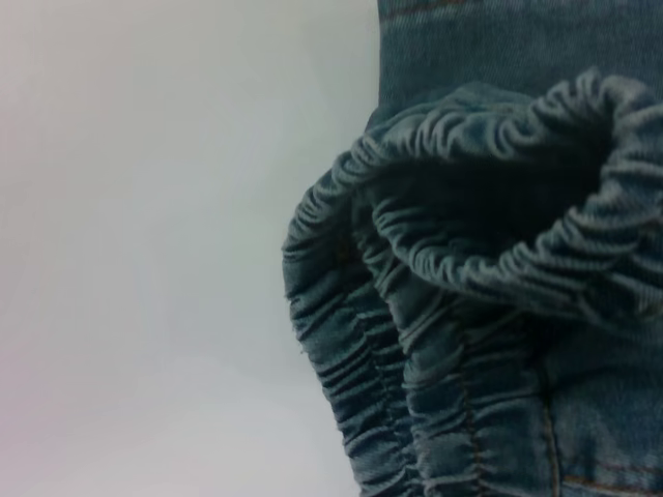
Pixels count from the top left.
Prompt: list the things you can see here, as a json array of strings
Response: ["blue denim garment", "plain white surface"]

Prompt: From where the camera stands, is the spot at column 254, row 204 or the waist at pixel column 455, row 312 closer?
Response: The waist at pixel column 455, row 312

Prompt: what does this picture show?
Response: a close-up of a blue denim garment with a gathered elastic band, lying on a plain pale surface.

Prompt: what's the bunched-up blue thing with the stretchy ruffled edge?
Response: it's a piece of denim clothing with an elastic gathered band.

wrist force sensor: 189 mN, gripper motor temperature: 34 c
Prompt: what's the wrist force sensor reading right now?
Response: 189 mN

